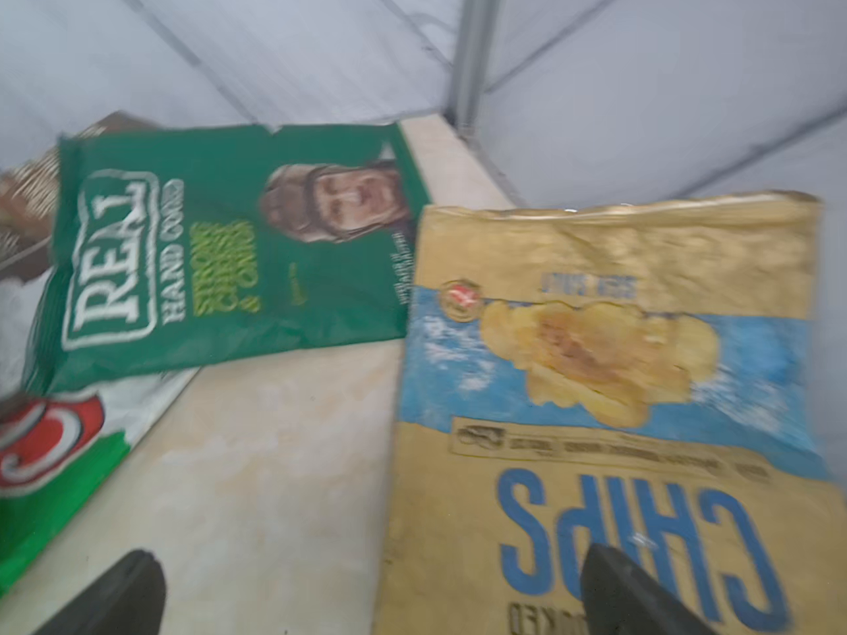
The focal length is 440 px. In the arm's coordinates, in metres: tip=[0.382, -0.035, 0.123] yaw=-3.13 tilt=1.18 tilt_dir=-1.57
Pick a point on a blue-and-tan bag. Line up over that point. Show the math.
Blue-and-tan bag: pixel (607, 363)
Spot straight below the gripper: (370, 633)
Error right in the picture ~ 0.128 m
Error up in the picture ~ 0.115 m
Picture right, in the arm's axes = (cos(yaw), sin(yaw)) = (cos(-3.13), sin(-3.13)) = (-1.000, -0.012)
Picture up, in the arm's axes = (-sin(yaw), cos(yaw)) = (0.012, -1.000)
Move = error right * picture right + error up * picture up = 0.128 * (-1.000, -0.012) + 0.115 * (0.012, -1.000) = (-0.127, -0.117) m
New position = tip + move = (0.382, -0.035) + (-0.127, -0.117) = (0.255, -0.152) m
Distance to move = sqrt((-0.127)**2 + (-0.117)**2) = 0.173 m
Lined up before the move (within 0.02 m)? 0.173 >= 0.02, so no
